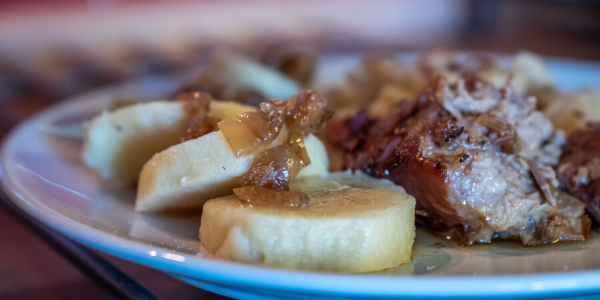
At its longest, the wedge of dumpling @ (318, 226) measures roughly six centimetres.
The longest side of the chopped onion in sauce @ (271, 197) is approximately two centimetres.
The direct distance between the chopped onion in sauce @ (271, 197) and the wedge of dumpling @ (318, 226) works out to two centimetres.
